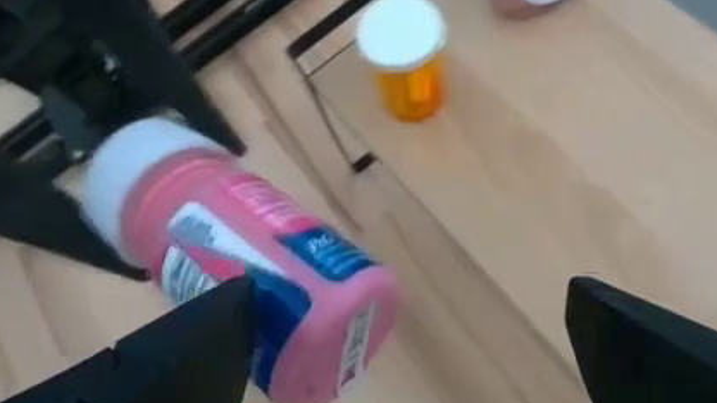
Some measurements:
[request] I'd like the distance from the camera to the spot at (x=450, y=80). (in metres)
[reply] 0.349m from the camera.
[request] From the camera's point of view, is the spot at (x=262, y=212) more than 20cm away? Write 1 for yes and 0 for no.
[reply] 0
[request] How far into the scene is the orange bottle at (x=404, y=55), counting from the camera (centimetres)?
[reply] Depth: 28.4cm.
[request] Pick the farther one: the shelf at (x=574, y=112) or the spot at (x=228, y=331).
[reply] The shelf at (x=574, y=112) is deeper.
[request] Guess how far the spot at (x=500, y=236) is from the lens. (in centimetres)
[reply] The spot at (x=500, y=236) sits about 30.7cm away.
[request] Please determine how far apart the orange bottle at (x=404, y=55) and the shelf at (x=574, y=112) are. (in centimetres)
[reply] It's about 11.2cm.
